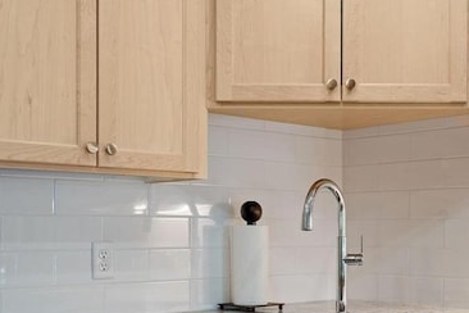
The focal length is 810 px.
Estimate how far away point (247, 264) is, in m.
2.709
